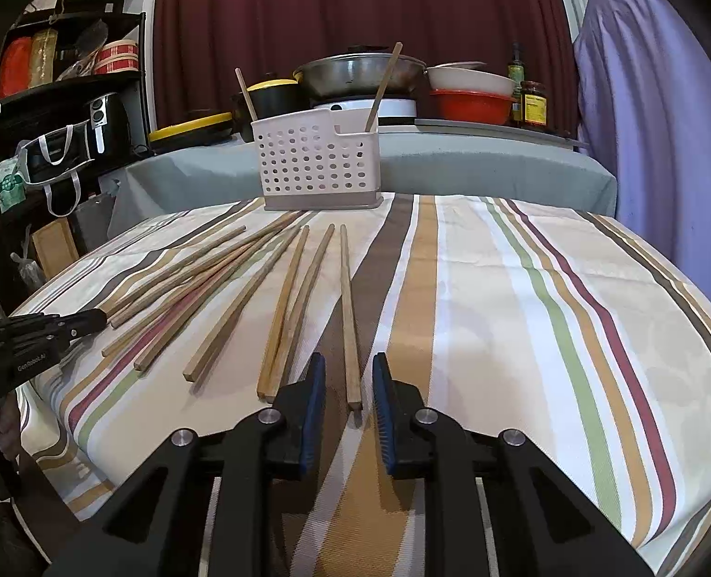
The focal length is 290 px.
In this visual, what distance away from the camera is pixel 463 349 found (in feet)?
0.469

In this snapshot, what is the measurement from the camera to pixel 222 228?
1.236 feet

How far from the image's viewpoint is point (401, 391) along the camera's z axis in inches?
3.51

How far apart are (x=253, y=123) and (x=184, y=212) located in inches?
11.04

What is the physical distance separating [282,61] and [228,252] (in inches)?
40.95

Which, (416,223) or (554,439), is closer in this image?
(554,439)

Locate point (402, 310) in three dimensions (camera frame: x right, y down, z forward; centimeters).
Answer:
(2.9, 1.4, 17.8)

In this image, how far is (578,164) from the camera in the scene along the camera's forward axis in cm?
39.5

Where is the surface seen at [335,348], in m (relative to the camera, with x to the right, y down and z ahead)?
(-0.011, 0.032, 0.153)

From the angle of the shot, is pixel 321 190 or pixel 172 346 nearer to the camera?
pixel 172 346

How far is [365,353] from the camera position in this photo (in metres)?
0.148

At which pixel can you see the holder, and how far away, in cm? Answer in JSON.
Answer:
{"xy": [316, 167], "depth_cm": 37.3}

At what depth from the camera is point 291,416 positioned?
77 mm

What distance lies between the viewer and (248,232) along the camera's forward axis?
340 mm

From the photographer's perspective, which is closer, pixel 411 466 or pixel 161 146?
pixel 411 466

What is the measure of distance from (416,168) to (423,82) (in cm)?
39.9

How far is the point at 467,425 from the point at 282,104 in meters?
0.779

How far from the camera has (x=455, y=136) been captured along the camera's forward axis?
485 mm

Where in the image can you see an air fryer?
[98, 126]
